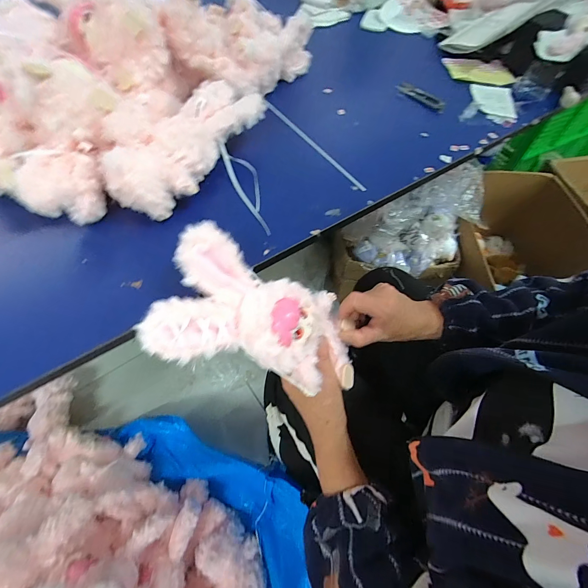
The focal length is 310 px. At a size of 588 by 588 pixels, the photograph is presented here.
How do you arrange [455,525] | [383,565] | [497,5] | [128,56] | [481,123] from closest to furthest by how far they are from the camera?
[455,525]
[383,565]
[128,56]
[481,123]
[497,5]

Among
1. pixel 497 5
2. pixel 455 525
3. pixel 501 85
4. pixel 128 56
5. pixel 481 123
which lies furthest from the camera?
pixel 497 5

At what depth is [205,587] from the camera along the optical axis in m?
0.576

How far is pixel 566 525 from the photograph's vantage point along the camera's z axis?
167mm

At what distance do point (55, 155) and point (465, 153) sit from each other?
1.832 feet

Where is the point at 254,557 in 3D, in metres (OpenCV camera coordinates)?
(-0.073, 0.493, 0.571)

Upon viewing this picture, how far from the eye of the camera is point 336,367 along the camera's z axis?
1.127 ft

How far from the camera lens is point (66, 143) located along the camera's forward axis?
351 mm

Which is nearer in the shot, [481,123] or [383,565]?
[383,565]

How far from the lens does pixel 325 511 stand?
0.295m

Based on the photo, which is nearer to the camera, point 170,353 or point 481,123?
point 170,353

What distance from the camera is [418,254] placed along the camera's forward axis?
2.238 feet

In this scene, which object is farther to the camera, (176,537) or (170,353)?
(176,537)

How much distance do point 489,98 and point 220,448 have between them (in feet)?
3.011

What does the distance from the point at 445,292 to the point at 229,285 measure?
0.261m

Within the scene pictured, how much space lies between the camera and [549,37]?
54.9cm

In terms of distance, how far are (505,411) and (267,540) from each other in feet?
1.719

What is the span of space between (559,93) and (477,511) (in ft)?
2.254

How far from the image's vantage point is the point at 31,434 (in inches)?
26.26

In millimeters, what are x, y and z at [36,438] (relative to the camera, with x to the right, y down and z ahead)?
(-548, 307, 650)

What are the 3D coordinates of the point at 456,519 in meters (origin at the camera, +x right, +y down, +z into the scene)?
(0.110, 0.153, 0.207)

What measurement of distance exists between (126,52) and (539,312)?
587 mm

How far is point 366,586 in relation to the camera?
254 millimetres
